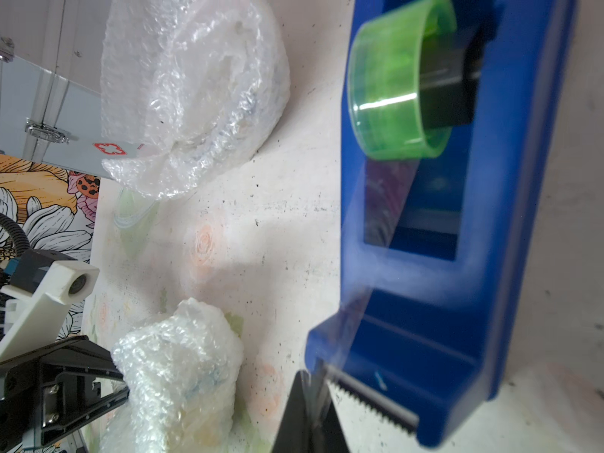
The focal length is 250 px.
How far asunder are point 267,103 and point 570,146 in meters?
0.143

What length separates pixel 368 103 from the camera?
0.071 metres

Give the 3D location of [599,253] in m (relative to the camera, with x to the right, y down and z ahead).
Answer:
(0.105, 0.009, 0.086)

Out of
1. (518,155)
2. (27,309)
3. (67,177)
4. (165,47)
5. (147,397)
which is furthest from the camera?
(67,177)

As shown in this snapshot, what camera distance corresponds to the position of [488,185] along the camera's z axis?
0.208 feet

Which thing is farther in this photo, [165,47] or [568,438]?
[165,47]

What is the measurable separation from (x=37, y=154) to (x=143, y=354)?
0.425 metres

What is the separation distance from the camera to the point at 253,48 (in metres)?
0.133

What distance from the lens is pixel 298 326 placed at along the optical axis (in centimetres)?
17.3

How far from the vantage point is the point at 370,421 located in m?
0.133

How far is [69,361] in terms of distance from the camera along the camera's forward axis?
21.6 cm

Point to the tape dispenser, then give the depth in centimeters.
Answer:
(483, 274), 6.7 centimeters

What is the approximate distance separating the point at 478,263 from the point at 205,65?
0.504 feet

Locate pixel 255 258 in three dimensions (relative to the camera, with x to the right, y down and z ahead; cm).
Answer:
(-3.8, 2.5, 21.1)

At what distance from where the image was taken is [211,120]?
159 millimetres

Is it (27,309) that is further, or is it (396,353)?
(27,309)

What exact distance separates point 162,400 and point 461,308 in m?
0.155

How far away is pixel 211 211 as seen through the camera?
26.8cm
